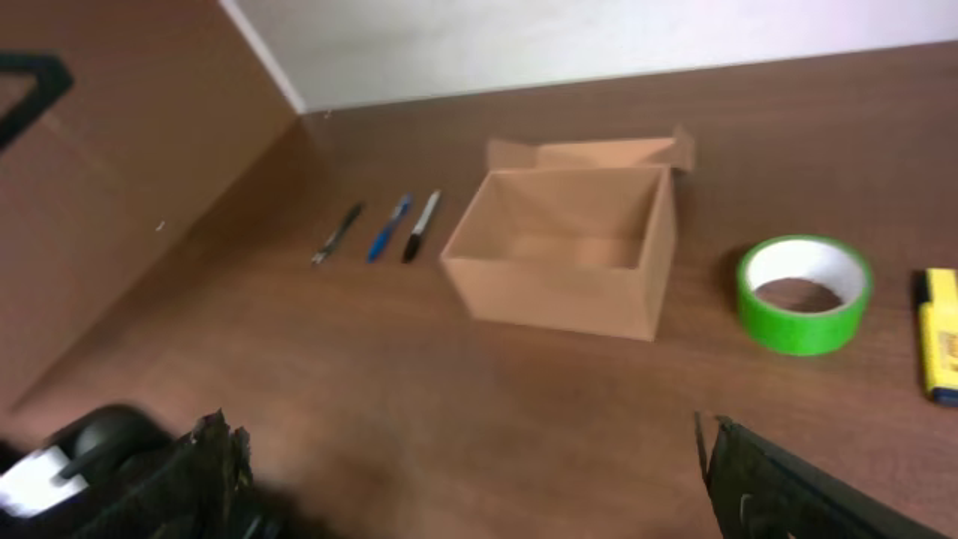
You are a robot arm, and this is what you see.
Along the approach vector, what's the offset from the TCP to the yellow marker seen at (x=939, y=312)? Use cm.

24.8

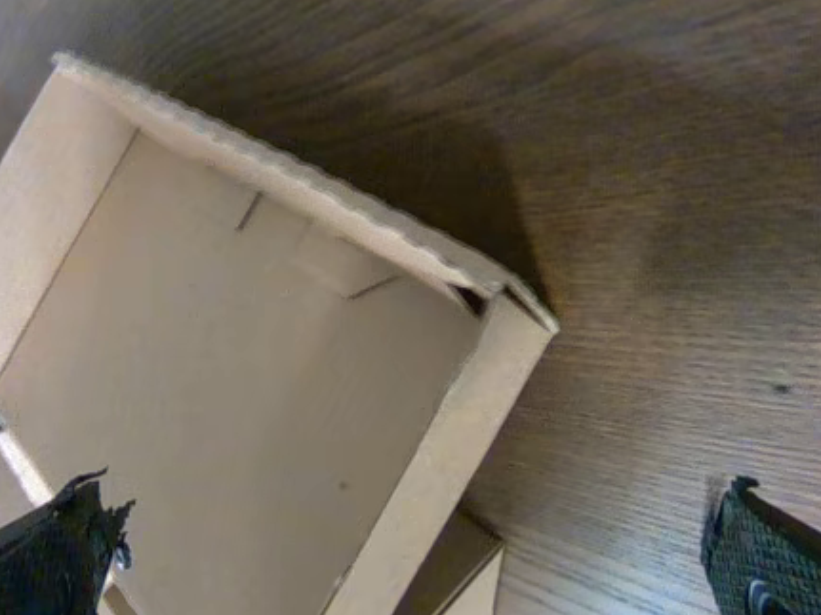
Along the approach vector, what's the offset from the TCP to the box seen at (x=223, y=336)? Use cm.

10.4

